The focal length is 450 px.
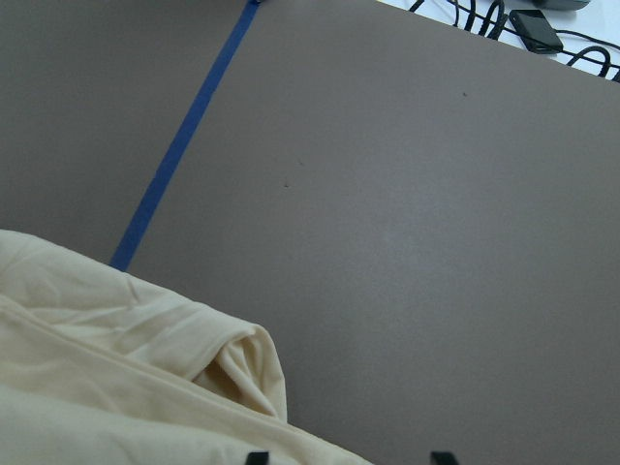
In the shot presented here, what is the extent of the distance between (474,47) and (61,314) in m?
0.373

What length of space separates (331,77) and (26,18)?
0.712 ft

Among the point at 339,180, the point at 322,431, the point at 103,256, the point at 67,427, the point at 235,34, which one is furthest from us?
the point at 235,34

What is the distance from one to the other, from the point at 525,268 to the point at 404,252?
8.4 centimetres

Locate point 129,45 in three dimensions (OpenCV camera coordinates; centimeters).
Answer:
(-12.8, -13.1, 31.6)

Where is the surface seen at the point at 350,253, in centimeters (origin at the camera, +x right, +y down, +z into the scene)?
(2.4, 1.4, 27.3)

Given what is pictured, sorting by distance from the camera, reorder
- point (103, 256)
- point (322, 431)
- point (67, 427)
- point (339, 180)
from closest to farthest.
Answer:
point (67, 427), point (322, 431), point (103, 256), point (339, 180)

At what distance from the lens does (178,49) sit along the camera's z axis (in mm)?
322

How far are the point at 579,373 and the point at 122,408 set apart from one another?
0.838 feet

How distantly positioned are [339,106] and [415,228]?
0.108 metres

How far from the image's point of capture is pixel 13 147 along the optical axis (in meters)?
0.262

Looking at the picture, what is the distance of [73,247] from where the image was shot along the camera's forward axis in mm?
242

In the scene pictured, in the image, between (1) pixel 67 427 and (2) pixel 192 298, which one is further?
(2) pixel 192 298

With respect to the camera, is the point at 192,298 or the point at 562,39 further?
the point at 562,39

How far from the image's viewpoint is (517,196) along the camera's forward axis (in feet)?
1.057

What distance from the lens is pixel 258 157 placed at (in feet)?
0.962

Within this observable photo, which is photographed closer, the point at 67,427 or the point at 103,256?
the point at 67,427

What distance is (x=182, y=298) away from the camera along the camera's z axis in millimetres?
232

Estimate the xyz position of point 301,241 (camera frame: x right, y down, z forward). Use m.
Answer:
(-0.006, 0.006, 0.270)

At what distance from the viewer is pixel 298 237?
0.270 meters

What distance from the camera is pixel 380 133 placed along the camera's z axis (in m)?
0.324

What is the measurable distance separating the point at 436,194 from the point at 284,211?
0.108 metres

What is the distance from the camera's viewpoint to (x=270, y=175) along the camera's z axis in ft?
0.945
